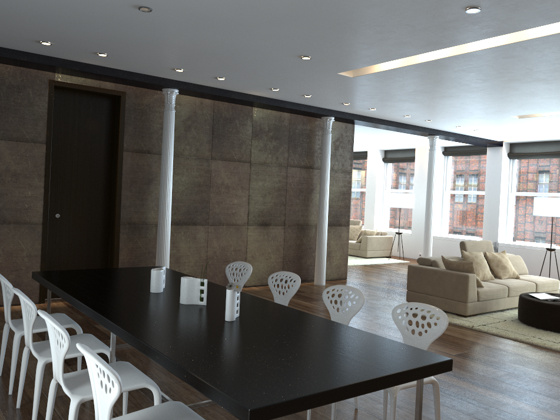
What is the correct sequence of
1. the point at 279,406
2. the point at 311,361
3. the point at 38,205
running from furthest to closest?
the point at 38,205, the point at 311,361, the point at 279,406

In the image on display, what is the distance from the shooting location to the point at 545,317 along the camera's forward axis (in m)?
6.34

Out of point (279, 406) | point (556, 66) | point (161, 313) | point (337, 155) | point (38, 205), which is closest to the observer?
point (279, 406)

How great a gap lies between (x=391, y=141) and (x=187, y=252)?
7.09m

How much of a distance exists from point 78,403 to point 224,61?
4.28 meters

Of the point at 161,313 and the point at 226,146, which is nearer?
the point at 161,313

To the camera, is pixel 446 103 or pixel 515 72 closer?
pixel 515 72

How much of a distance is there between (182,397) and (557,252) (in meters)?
9.77

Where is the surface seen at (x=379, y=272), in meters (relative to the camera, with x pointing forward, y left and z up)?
(11.02, -2.09, -1.31)

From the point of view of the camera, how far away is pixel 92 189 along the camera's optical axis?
7103 millimetres

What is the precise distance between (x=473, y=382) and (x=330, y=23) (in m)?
3.28

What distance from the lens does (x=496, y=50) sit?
16.6 feet

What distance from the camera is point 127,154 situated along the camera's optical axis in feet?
23.4

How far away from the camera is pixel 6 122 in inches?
245

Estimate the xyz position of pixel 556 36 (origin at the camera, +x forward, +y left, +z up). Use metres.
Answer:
(4.54, -2.41, 1.51)

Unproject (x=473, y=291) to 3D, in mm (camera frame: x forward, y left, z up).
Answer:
(6924, -2560, -1081)

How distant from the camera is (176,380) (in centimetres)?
412

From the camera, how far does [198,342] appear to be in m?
2.63

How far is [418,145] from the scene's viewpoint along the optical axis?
13.5m

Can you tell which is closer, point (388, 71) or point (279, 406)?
point (279, 406)

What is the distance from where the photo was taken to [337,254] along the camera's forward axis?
9.61 m

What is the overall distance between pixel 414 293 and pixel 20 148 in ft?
18.3

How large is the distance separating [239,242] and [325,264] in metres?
1.65
